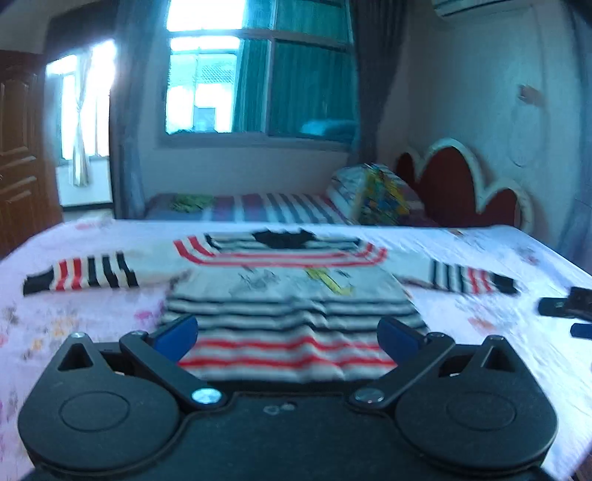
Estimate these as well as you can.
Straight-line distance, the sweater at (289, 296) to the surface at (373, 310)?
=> 14.2 cm
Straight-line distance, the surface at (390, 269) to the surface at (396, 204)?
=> 113.0 cm
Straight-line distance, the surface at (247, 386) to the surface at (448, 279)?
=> 49.5 cm
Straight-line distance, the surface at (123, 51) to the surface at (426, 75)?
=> 228.3 cm
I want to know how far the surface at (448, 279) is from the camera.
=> 54.0 cm
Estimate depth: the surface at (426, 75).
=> 162.6 cm
